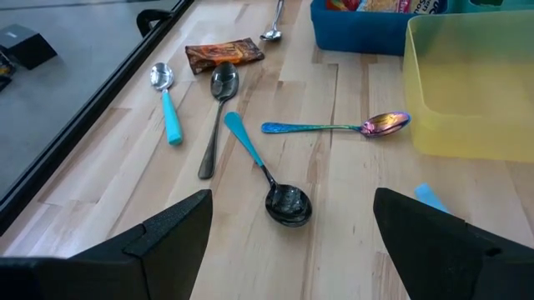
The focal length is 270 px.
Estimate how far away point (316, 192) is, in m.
0.285
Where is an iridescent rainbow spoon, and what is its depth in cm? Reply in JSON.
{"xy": [386, 123], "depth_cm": 30.9}
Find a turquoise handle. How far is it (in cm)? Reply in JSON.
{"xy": [232, 120], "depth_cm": 36.8}
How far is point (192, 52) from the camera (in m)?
0.434
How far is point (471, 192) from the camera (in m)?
0.260
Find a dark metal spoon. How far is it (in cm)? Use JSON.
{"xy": [225, 76], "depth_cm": 39.8}
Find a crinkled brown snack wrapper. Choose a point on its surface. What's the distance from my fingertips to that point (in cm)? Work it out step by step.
Where the fingertips would meet: pixel (294, 199), depth ≈ 11.0 cm
Crinkled brown snack wrapper: pixel (239, 51), depth ≈ 46.3 cm
Ahead = object depth - fingertip depth = 46.3 - 11.0 = 35.3 cm
Right of the fingertips ≈ -6.1 cm
Down from the fingertips ≈ -19.3 cm
Straight-line distance = sqrt(ahead^2 + right^2 + down^2) = sqrt(35.3^2 + (-6.1)^2 + (-19.3)^2) = 40.7 cm
